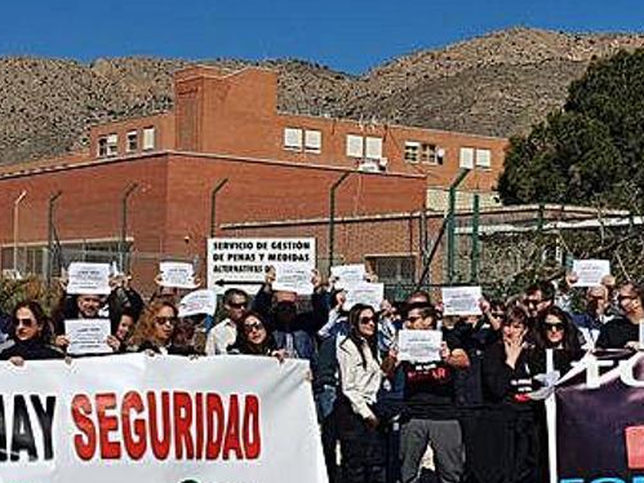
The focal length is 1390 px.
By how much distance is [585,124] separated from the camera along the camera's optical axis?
49421 mm

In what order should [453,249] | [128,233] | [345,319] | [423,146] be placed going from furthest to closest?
[423,146]
[128,233]
[453,249]
[345,319]

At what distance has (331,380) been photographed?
1017 centimetres

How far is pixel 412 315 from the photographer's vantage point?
9754 mm

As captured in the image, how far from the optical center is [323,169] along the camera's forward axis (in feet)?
173

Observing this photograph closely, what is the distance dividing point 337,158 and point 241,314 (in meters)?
62.2

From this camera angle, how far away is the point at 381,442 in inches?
405

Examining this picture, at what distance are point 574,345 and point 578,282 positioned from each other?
2223 millimetres

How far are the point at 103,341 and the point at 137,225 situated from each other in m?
39.7

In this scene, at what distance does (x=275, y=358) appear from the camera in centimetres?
920

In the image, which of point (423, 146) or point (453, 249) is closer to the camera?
point (453, 249)

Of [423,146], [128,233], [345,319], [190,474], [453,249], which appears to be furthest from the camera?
[423,146]

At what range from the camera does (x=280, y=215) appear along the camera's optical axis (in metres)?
50.0

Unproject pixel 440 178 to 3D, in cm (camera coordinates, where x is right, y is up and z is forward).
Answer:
(643, 339, 7541)

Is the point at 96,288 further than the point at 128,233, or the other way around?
the point at 128,233

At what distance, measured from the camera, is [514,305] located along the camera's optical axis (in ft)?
33.0

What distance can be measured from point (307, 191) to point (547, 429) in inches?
1681

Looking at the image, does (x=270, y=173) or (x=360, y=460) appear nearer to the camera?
(x=360, y=460)

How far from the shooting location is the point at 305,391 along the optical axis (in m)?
9.25

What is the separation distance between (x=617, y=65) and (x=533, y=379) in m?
43.7

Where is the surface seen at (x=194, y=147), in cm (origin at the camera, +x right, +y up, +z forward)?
(-583, 427, 6383)

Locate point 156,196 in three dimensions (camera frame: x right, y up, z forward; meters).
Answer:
(-5.60, 1.51, 47.38)

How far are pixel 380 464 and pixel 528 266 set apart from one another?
319 inches
